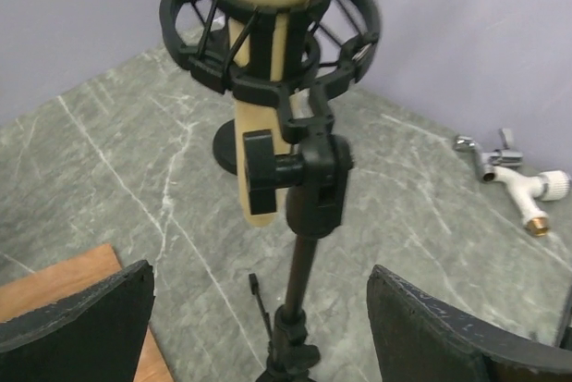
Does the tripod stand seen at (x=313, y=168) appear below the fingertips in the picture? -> No.
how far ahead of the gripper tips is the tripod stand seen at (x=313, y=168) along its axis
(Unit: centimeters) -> About 1.2 centimeters.
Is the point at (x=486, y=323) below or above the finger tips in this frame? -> Below.
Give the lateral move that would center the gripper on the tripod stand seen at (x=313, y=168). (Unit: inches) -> Right: 0.7 inches.
